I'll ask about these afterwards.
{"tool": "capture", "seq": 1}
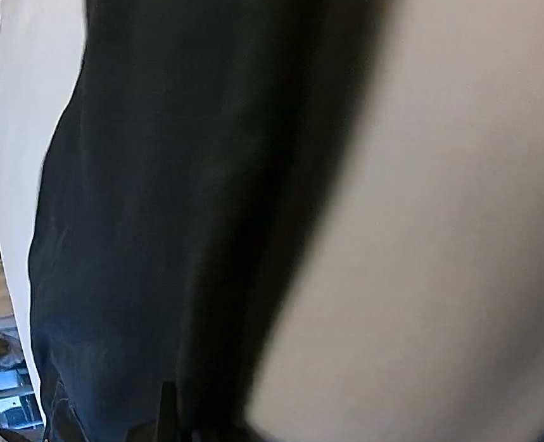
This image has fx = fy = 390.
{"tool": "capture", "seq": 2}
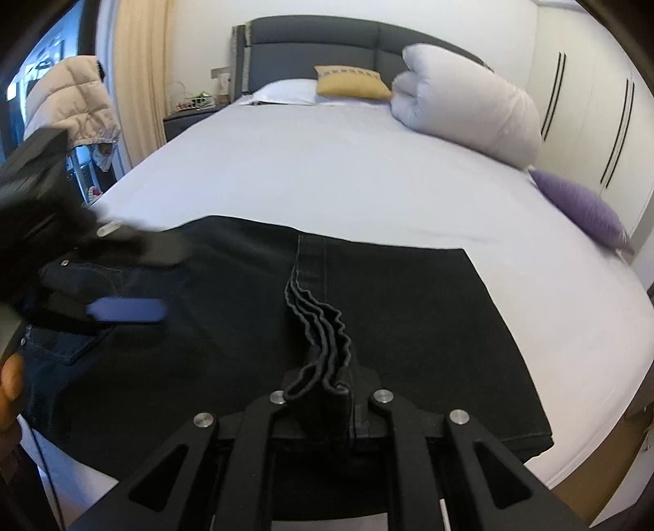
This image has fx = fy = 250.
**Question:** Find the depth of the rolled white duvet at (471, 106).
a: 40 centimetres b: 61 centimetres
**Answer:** b

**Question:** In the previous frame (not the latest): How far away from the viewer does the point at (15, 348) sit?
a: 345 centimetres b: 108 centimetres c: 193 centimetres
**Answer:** b

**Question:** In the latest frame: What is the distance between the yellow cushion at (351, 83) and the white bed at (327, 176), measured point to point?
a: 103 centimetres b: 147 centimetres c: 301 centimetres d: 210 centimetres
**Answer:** a

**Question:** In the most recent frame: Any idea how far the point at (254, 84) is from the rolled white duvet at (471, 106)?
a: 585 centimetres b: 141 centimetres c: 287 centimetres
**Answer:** b

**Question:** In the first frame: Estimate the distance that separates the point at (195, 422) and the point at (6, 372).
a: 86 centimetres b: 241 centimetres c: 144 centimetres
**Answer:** c

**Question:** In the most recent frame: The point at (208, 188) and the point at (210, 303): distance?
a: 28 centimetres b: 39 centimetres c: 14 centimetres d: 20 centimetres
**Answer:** a

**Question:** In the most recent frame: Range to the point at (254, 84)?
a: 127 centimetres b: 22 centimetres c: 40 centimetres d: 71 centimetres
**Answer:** a

